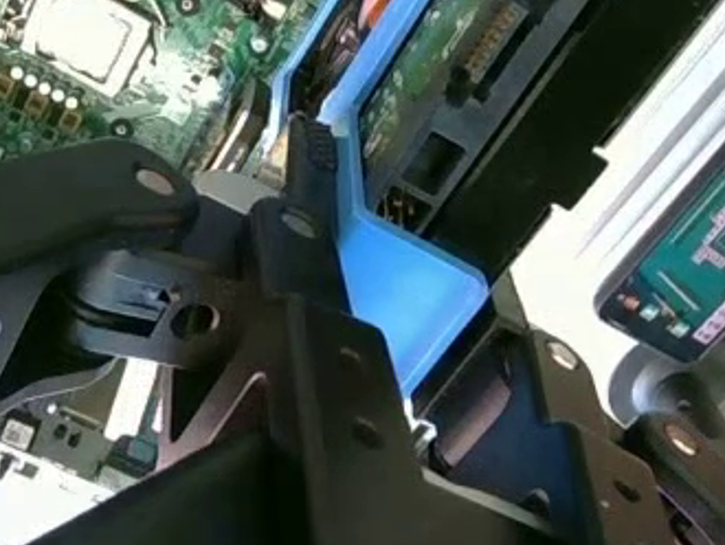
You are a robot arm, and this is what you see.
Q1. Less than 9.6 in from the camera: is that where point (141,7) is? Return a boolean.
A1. false

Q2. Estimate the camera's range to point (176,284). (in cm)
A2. Roughly 10.5 cm.

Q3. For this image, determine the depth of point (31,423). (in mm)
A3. Around 366 mm.

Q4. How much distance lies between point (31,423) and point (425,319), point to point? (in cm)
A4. Close to 28.3 cm.

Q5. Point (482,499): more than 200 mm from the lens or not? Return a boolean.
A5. false

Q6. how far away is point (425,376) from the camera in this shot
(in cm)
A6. Somewhere near 14.0 cm.

